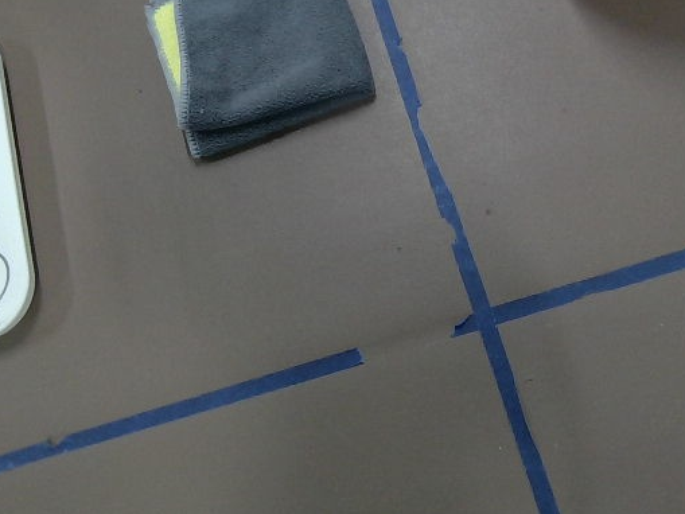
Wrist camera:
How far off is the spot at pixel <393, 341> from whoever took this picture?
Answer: 35.0 cm
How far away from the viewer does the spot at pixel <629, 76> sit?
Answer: 35.6 cm
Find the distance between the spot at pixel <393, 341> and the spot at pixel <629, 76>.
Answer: 20.3 cm
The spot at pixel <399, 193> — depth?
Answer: 36.6 cm
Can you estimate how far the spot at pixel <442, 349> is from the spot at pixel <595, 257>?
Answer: 9.7 cm
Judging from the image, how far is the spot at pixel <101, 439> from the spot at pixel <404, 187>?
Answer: 23.3 cm
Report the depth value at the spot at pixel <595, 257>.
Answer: 34.0 cm
